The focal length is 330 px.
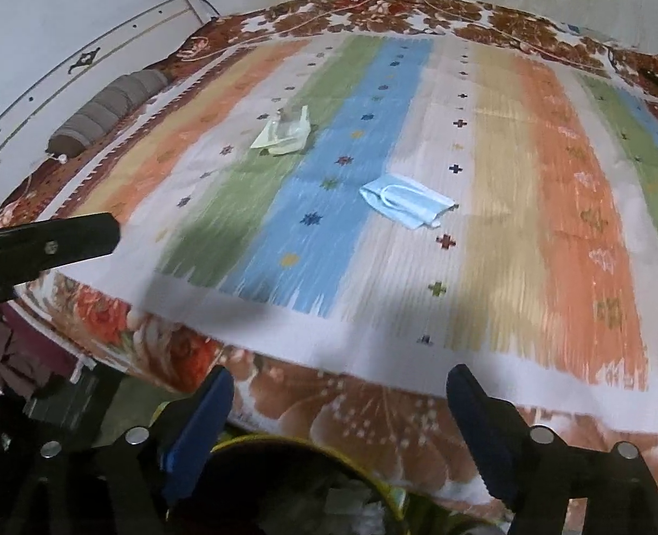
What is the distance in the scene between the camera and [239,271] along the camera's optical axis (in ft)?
1.081

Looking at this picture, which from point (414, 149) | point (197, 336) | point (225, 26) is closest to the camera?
point (197, 336)

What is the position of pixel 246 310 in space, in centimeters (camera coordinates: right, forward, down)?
(-7.6, 29.7, 3.9)

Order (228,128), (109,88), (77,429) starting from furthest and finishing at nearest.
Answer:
(109,88)
(77,429)
(228,128)

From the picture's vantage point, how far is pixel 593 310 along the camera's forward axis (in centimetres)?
24.4

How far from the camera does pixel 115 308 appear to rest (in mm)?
330

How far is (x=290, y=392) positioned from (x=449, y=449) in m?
0.133

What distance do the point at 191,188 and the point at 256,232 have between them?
154 mm

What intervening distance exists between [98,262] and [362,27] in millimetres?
898

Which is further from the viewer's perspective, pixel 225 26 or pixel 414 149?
pixel 225 26

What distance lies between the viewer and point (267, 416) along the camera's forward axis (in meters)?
0.258

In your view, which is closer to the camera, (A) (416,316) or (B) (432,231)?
(A) (416,316)

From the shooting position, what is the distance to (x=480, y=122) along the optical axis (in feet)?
1.424

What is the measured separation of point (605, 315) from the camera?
23.7 centimetres

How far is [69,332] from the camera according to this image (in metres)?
0.413

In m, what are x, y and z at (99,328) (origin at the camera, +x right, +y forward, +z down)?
(-0.293, 0.346, 0.073)

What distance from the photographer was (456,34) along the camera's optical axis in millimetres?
696

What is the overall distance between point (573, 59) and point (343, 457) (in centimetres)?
104.6

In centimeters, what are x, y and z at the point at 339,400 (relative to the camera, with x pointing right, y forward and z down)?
(0.7, 24.1, 10.1)

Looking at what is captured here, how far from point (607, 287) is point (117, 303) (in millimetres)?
537

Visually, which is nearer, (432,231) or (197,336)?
(197,336)

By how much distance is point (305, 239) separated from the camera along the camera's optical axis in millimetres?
340

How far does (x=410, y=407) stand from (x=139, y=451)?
20.0cm
